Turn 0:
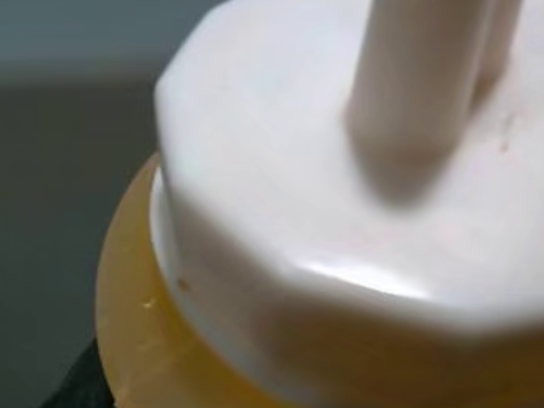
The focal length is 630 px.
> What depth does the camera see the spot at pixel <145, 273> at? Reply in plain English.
I'd say 6.2 cm.
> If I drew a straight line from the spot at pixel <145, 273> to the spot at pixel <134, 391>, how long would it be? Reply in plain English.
approx 1.2 cm
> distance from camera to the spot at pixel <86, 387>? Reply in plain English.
About 6.2 cm from the camera.
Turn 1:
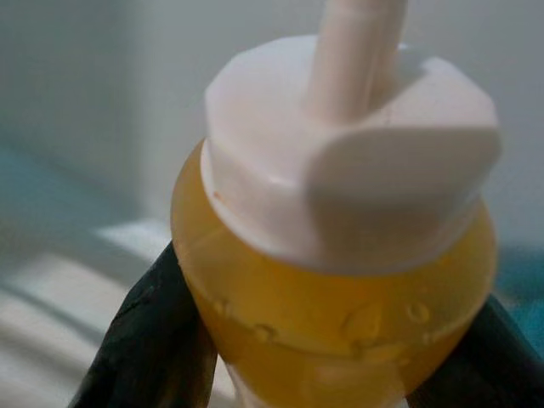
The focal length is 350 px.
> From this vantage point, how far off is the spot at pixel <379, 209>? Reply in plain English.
Estimated at 8.4 cm.
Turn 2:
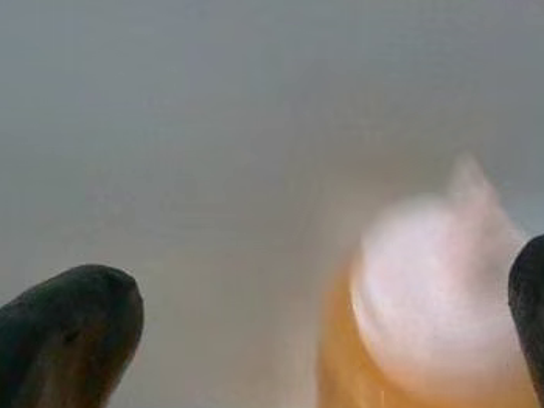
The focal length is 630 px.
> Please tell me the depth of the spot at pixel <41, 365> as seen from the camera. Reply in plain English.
The camera is 6.8 cm from the spot at pixel <41, 365>.
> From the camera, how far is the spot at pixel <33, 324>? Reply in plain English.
The depth is 7.3 cm.
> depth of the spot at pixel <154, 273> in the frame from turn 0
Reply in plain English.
Depth: 6.1 cm.
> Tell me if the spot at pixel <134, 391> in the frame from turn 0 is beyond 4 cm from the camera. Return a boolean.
true
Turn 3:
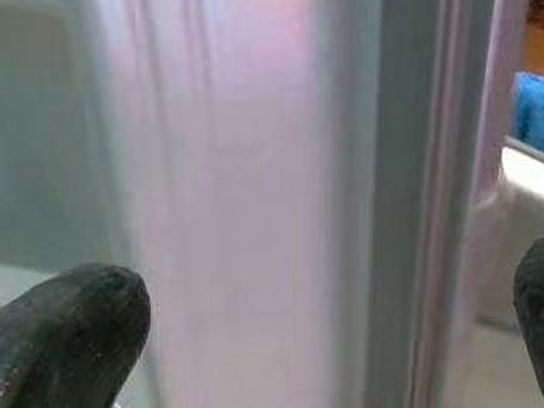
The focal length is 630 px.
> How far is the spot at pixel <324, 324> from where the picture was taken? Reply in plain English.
18.3 cm, roughly.
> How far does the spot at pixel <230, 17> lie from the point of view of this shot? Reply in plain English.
Close to 14.4 cm.
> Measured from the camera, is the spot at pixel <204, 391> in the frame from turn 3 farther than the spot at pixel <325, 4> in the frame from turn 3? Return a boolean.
true
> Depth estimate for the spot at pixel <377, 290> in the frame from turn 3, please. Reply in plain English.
About 18.1 cm from the camera.
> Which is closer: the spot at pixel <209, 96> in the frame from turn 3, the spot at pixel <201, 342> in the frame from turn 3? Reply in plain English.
the spot at pixel <209, 96> in the frame from turn 3
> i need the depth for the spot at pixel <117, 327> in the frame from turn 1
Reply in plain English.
Somewhere near 6.0 cm.
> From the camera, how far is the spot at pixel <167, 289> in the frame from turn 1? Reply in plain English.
6.3 cm, roughly.
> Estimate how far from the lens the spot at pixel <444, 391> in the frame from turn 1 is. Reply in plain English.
6.4 cm, roughly.
